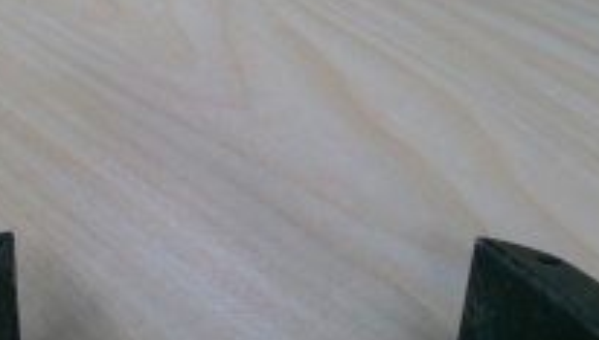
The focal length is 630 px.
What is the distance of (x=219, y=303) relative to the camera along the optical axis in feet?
0.360

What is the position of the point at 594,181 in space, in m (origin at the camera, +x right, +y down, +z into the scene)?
(0.058, 0.003, 0.140)

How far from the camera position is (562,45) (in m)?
0.161

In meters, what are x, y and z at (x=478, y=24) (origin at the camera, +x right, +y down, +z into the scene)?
(0.040, -0.033, 0.161)

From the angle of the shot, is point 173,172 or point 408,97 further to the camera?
point 408,97

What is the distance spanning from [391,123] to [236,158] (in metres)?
0.034

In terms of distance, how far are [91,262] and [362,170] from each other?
0.057 metres

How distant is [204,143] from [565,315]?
75mm

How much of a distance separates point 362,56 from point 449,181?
36 mm

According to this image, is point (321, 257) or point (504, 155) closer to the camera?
point (321, 257)

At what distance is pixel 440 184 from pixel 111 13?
0.082m

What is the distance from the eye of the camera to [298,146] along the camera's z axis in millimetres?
132

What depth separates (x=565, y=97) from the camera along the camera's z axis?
15.2 centimetres

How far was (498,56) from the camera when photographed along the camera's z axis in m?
0.156

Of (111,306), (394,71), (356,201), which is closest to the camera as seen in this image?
(111,306)

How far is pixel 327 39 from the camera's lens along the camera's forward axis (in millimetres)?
151

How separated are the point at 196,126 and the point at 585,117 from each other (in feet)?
0.272

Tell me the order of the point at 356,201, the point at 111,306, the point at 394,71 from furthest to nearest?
the point at 394,71 → the point at 356,201 → the point at 111,306

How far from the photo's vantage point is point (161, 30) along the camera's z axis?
0.475 feet

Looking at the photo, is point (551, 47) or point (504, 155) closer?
point (504, 155)

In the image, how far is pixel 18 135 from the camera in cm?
12.3

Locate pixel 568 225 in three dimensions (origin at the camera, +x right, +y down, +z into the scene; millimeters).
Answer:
(50, 11, 132)

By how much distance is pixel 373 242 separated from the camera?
123 millimetres
